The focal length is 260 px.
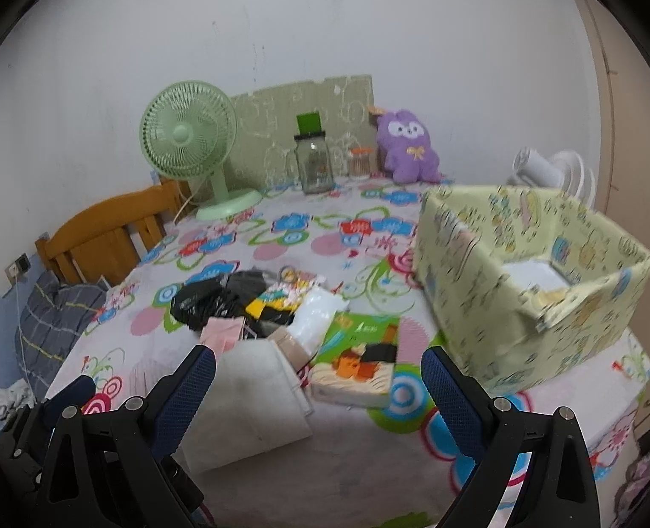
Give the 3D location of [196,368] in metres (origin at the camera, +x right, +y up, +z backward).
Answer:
(-0.051, -0.041, -0.089)

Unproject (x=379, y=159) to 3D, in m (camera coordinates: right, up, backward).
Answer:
(0.149, 0.287, -0.669)

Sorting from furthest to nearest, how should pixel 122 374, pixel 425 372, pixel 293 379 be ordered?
pixel 122 374 → pixel 293 379 → pixel 425 372

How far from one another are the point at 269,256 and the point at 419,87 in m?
0.615

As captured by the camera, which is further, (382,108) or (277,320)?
(382,108)

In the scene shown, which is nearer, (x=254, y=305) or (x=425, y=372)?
(x=425, y=372)

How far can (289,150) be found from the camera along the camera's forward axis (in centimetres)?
65.4

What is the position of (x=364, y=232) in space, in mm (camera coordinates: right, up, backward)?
(57, 46, -375)

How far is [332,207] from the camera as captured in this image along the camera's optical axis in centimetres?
48.5

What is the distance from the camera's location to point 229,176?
677 millimetres

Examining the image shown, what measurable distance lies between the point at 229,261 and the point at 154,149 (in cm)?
31.8

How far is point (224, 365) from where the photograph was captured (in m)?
0.150

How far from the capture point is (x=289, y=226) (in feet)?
1.429

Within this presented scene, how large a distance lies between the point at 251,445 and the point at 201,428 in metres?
0.034

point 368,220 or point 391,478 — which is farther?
point 368,220

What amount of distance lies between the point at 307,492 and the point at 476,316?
14.1 centimetres

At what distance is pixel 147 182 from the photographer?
651mm

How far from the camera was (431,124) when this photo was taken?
61.7 centimetres

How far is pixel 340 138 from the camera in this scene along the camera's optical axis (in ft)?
2.108

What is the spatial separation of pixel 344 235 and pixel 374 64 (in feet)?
1.709

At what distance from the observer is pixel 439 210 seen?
174mm

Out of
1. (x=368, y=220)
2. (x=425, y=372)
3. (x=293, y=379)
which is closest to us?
(x=425, y=372)

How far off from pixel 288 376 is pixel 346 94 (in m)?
0.672
